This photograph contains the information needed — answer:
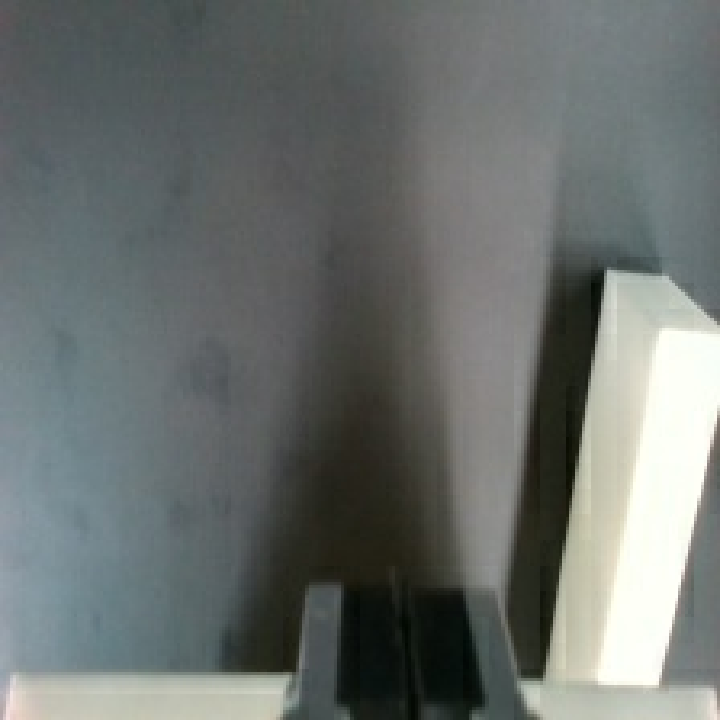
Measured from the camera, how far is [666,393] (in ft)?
0.455

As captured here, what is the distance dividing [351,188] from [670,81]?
9.6 centimetres

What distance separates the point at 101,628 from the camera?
179mm

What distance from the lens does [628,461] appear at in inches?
5.79

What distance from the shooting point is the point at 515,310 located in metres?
0.163

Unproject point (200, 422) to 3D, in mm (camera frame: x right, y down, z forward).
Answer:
(-53, 12, 165)

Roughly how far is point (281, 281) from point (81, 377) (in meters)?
0.065

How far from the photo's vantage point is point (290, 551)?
0.178 meters

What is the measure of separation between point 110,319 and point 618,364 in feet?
0.505

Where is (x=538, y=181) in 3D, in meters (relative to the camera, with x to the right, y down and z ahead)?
(0.053, -0.029, 0.154)

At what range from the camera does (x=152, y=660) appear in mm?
184

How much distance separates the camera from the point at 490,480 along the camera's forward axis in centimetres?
17.6

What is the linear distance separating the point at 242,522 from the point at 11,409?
7.4 cm

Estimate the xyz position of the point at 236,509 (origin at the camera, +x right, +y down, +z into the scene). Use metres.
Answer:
(-0.044, 0.030, 0.173)

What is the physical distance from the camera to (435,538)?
18.0 cm

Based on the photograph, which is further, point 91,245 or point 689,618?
point 689,618

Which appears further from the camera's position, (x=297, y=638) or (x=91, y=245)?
(x=297, y=638)

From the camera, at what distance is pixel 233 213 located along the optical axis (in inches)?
5.92

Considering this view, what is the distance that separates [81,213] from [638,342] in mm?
160

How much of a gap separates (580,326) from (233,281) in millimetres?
111
